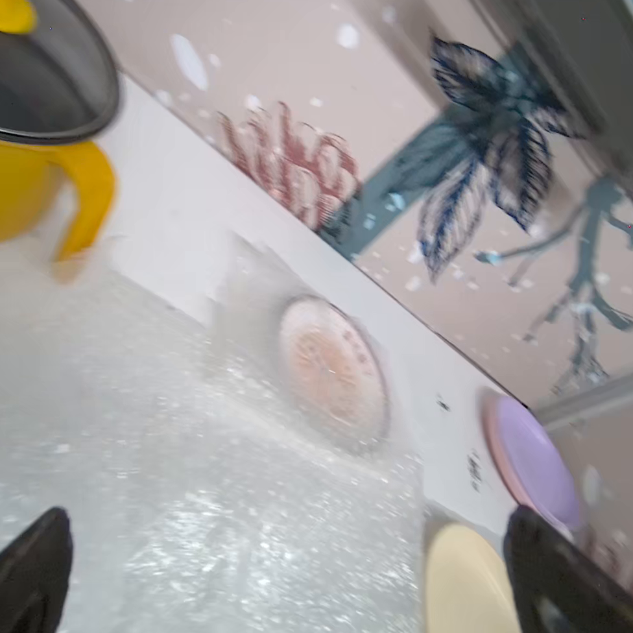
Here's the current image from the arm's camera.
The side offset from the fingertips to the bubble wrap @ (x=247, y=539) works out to 3.0 cm to the left.
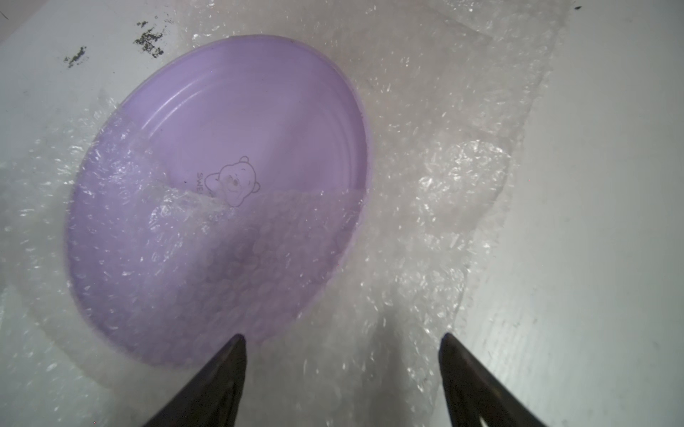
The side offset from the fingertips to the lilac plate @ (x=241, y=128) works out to 7.6 cm to the left.
